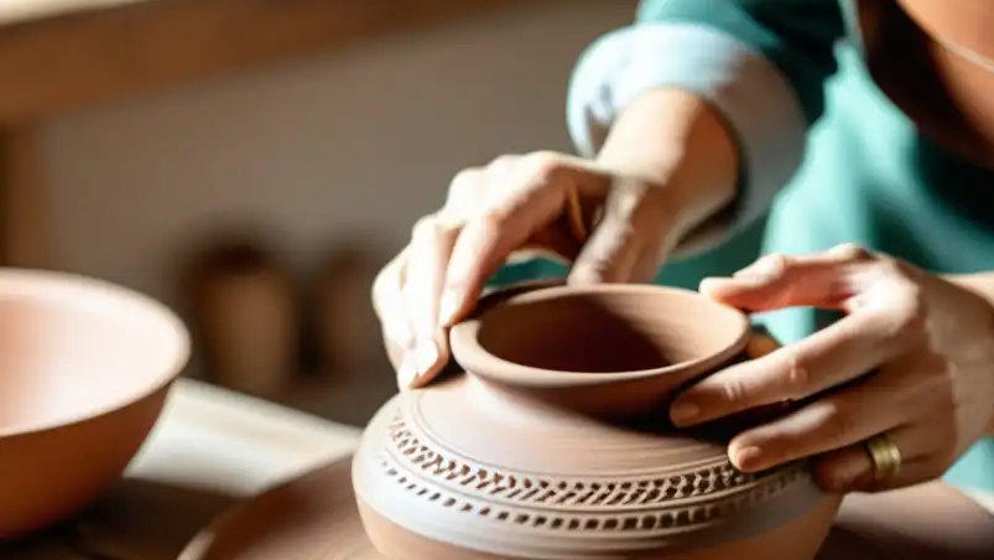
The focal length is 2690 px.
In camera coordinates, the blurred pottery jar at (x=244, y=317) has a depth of 7 feet.
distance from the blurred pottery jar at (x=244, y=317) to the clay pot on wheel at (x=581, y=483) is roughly 4 feet
